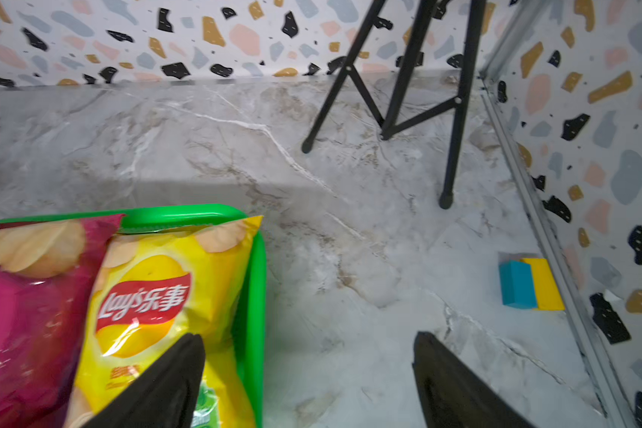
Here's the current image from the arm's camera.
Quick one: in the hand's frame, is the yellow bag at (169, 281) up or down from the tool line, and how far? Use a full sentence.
The TCP, moving up or down in the gripper frame to center on the yellow bag at (169, 281), needs to go 6.0 centimeters down.

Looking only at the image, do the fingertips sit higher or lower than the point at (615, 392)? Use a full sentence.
In the image, the fingertips appear higher than the point at (615, 392).

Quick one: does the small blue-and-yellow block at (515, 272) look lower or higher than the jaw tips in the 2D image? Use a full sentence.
In the 2D image, the small blue-and-yellow block at (515, 272) appears higher than the jaw tips.

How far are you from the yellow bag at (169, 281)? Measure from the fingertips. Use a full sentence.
The yellow bag lies roughly 16.0 centimeters from the fingertips.

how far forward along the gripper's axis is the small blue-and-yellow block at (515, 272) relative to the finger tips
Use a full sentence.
Along the gripper's pointing direction, the small blue-and-yellow block at (515, 272) lies ahead of the fingertips by 18.5 centimeters.

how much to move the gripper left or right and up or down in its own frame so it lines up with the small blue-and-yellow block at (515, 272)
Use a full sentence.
Aligning the claw with the small blue-and-yellow block at (515, 272) in the end effector's frame takes 25.8 centimeters to the right and 12.8 centimeters down.

